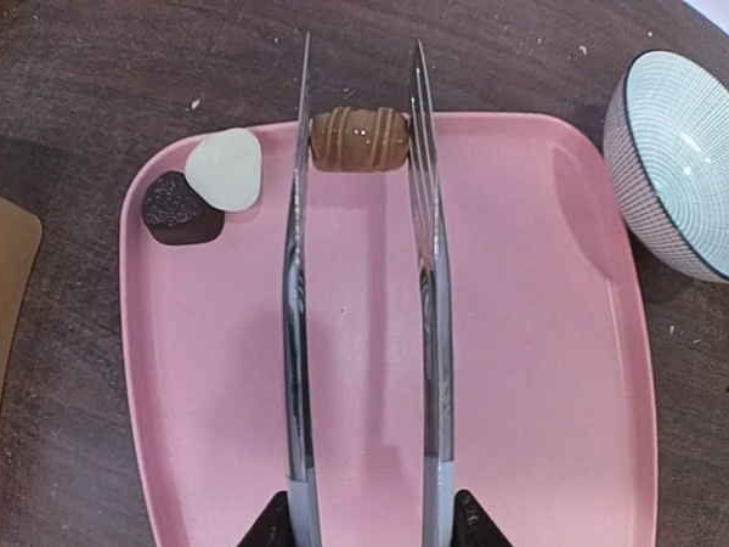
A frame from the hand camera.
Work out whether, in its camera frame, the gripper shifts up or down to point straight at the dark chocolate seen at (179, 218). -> Up.
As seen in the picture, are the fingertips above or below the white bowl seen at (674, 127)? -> Below.
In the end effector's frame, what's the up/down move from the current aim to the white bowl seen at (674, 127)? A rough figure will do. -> Up: 4 inches.
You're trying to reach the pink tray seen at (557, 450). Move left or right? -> Right.
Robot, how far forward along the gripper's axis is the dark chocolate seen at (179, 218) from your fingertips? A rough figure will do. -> ~3 inches.
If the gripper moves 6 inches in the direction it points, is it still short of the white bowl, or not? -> No.
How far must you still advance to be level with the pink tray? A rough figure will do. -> ~2 inches.
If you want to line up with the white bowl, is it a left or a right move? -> Right.
